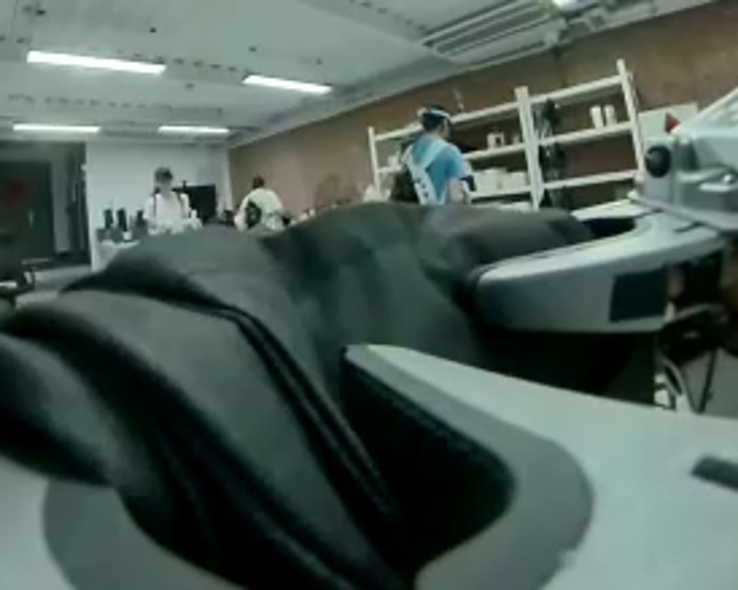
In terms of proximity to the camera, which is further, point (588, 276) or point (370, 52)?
point (370, 52)

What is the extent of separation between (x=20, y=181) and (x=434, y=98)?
5.084m

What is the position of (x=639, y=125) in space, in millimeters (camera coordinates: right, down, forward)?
(2449, -1309, 3100)

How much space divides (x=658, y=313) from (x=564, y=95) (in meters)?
4.166

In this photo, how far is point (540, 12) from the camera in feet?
10.616

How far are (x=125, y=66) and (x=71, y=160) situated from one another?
6.620 feet

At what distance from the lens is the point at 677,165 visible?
174mm

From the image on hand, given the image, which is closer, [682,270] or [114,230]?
[682,270]

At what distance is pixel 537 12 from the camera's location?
3.251 meters

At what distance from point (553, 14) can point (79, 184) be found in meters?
5.810

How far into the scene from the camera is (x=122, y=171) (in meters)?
4.336

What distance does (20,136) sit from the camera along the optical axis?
3503 mm

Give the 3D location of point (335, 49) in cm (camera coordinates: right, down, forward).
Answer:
(-32.9, -268.7, 391.7)

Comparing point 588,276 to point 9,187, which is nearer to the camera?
point 588,276

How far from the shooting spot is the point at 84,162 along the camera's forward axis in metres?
4.073

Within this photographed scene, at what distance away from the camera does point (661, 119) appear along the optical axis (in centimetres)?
299.4

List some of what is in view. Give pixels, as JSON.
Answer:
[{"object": "dark fabric", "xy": [222, 394]}]

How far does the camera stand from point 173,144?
14.458ft
